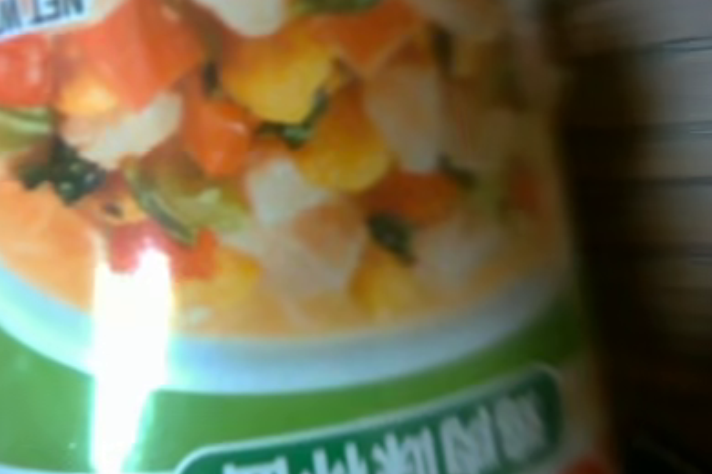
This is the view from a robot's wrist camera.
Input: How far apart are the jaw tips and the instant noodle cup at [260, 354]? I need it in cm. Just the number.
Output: 4.6
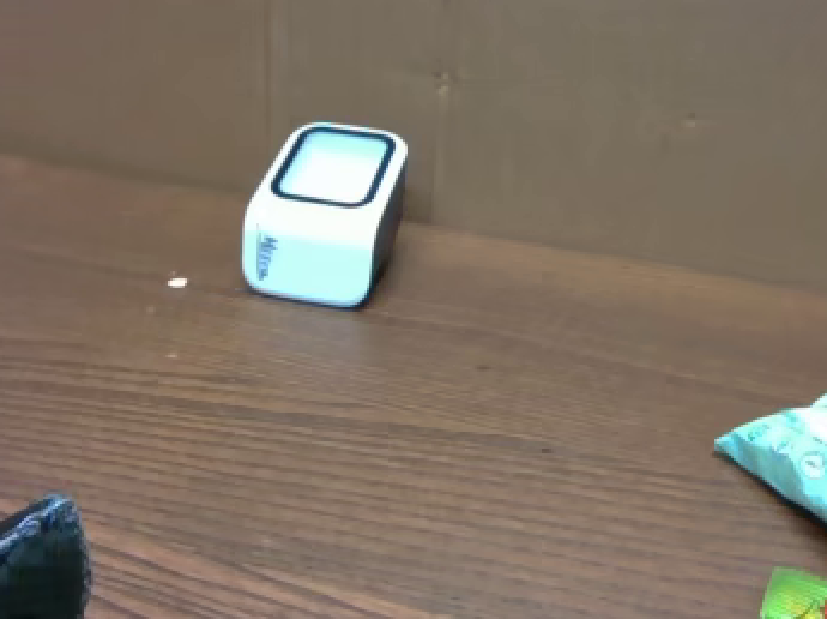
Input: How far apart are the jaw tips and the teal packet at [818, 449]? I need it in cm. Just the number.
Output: 31.9
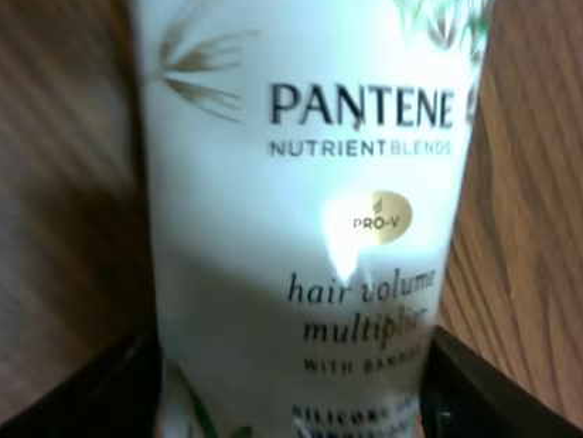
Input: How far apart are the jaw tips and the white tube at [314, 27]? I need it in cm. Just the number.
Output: 6.5
